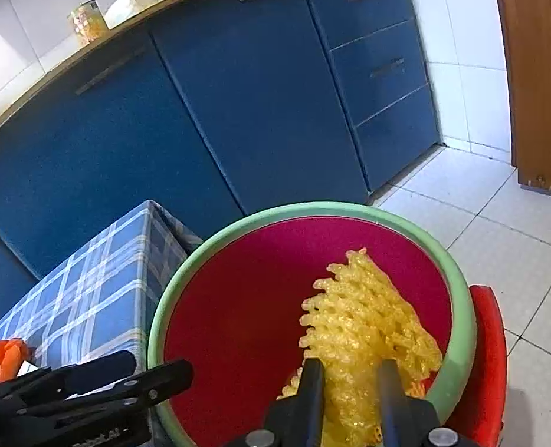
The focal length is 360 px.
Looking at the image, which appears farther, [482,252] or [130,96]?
[482,252]

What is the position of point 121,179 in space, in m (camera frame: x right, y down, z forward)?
(-0.317, -0.096, 0.694)

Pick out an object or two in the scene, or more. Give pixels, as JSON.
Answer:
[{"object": "yellow foam fruit net", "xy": [366, 317]}]

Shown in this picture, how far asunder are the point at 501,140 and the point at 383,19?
21.72 inches

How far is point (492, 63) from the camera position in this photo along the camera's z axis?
2.826 ft

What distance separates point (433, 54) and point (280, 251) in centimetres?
100.8

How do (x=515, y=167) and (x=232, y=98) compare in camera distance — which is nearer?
(x=232, y=98)

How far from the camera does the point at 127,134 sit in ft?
2.21

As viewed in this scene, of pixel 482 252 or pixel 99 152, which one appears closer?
pixel 99 152

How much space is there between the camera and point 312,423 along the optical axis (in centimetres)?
7.7

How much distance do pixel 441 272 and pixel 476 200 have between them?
2.918 ft

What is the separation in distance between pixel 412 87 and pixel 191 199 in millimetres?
762

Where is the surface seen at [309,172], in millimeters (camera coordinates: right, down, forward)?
(87, -136, 954)

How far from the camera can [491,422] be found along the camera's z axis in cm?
16.2

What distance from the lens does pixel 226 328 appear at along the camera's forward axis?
0.34 meters

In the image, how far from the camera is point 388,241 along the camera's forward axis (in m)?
0.29

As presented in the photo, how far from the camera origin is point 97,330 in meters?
0.30

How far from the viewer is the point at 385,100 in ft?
3.31
